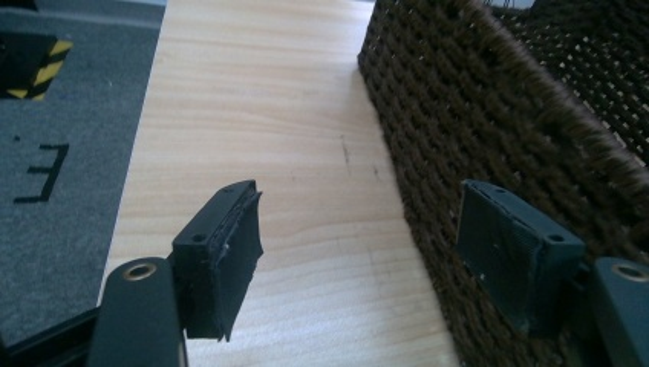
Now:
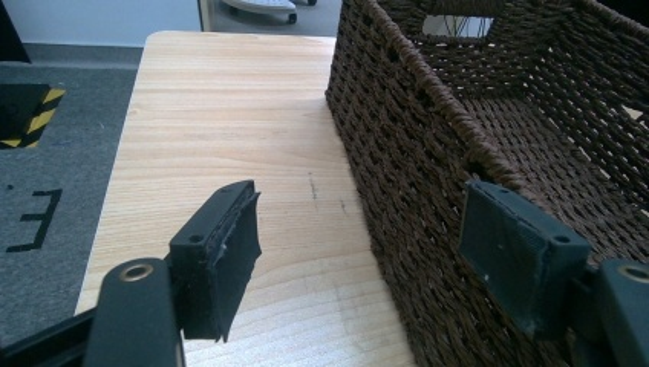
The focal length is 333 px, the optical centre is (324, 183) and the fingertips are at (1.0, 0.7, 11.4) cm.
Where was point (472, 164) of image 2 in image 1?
[548, 125]
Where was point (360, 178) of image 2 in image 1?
[396, 144]
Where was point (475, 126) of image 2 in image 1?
[555, 84]
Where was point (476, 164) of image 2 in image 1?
[554, 125]
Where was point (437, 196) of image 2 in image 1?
[496, 161]
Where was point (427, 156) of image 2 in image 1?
[487, 119]
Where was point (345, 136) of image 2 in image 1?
[379, 102]
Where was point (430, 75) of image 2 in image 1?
[501, 32]
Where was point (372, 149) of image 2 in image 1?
[415, 113]
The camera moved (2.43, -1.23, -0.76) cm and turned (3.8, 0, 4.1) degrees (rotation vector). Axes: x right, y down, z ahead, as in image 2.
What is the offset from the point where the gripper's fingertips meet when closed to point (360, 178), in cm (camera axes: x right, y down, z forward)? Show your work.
Match in image 1: (396, 144)
Lens distortion: small
Corrected for the turn = (396, 144) rotated by (-3.8, 0, -4.1) degrees = (393, 161)
Disparity in x = 393 − 360 = 33 px
Pixels from centre = 393 − 324 = 69 px
Depth = (focal length × move right − pixels from centre × move ahead) / disparity = (333 × 2.43 − 69 × (-0.76)) / 33 = (809.19 − (-52.44)) / 33 = 861.63 / 33 = 26.1 cm
Right of the camera = (x − centre x) × depth / focal length = (360 − 324) × 26.1 / 333 = 2.8 cm
Down from the camera = (y − centre y) × depth / focal length = (178 − 183) × 26.1 / 333 = -0.4 cm
From the fingertips = (right, down, depth) − fingertips = (2.8, -0.4, 26.1) − (1.0, 0.7, 11.4) = (1.8, -1.1, 14.7) cm
Would the fingertips close on that exact spot? no
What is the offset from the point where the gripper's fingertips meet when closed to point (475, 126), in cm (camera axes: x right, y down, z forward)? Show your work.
Match in image 1: (555, 84)
Lens distortion: small
Corrected for the turn = (555, 84) rotated by (-3.8, 0, -4.1) degrees = (544, 92)
Disparity in x = 544 − 475 = 69 px
Pixels from centre = 544 − 324 = 220 px
Depth = (focal length × move right − pixels from centre × move ahead) / disparity = (333 × 2.43 − 220 × (-0.76)) / 69 = (809.19 − (-167.2)) / 69 = 976.39 / 69 = 14.2 cm
Right of the camera = (x − centre x) × depth / focal length = (475 − 324) × 14.2 / 333 = 6.4 cm
Down from the camera = (y − centre y) × depth / focal length = (126 − 183) × 14.2 / 333 = -2.4 cm
From the fingertips = (right, down, depth) − fingertips = (6.4, -2.4, 14.2) − (1.0, 0.7, 11.4) = (5.4, -3.1, 2.8) cm
Would the fingertips close on that exact spot? no
